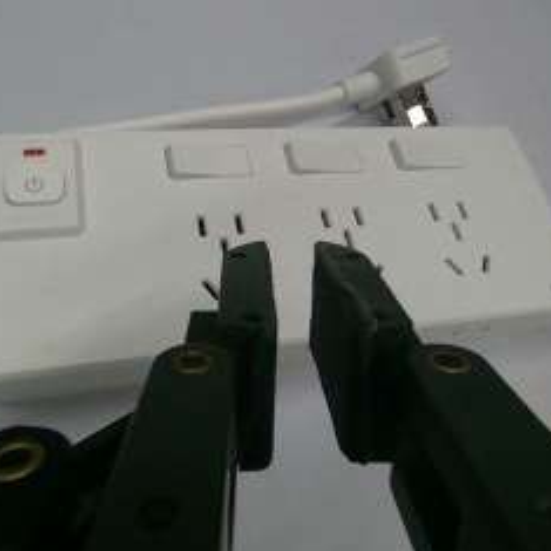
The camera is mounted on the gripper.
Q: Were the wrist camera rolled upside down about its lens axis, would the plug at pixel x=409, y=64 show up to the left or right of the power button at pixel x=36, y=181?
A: left
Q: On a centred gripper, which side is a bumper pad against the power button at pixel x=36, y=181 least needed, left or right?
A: right
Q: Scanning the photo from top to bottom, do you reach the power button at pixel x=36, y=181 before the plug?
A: no
